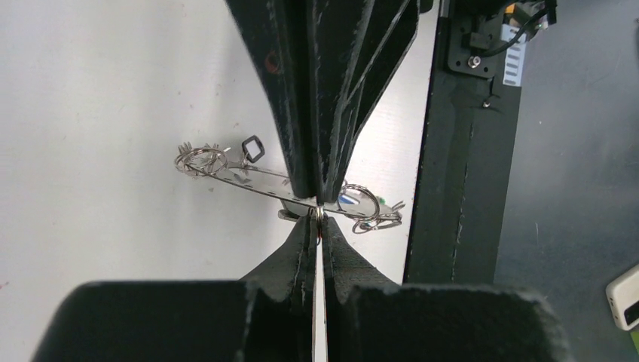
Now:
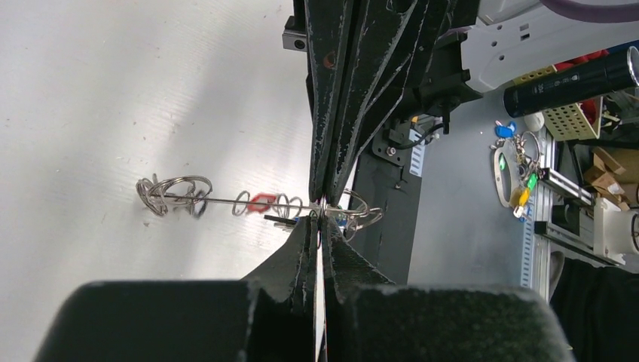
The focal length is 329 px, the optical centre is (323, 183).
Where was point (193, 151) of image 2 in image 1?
[240, 109]
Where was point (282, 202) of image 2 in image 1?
hidden
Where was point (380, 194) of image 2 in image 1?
[462, 119]
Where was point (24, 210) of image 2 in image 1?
[112, 192]
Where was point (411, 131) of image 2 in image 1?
[505, 27]
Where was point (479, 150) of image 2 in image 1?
[617, 28]
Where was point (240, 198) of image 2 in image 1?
hidden
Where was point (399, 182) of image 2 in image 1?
[488, 99]
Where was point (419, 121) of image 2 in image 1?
[516, 11]
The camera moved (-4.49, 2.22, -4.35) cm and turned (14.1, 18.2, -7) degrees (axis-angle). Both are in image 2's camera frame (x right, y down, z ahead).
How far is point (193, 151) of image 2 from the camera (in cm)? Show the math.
Same point in image 1: (240, 109)
Lens distortion: small
Without the rotation = (240, 109) rotated by (-14.1, -18.2, 7) degrees = (125, 170)
Parallax in x = 125 − 193 = -68 px
Pixels from centre = 125 − 323 = -198 px
Depth = (focal length × move right − pixels from centre × move ahead) ÷ parallax = (329 × (-4.49) − (-198) × (-4.35)) ÷ (-68) = (-1477.21 − 861.3) ÷ (-68) = -2338.51 ÷ (-68) = 34.4 cm
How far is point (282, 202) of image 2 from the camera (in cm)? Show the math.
Same point in image 1: hidden, so can't triangulate
Depth by eye ≈ 39.9 cm
